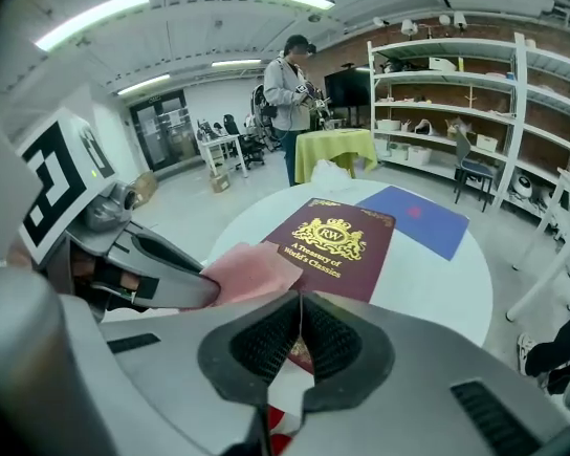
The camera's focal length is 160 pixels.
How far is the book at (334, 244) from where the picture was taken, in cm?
19.1 centimetres
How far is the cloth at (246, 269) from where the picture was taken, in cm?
16.3 centimetres
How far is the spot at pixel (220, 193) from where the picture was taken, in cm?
242.8 centimetres
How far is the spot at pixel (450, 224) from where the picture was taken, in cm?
20.8 centimetres
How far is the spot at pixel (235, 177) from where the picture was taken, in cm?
296.6 centimetres
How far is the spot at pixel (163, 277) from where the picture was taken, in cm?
10.0 centimetres
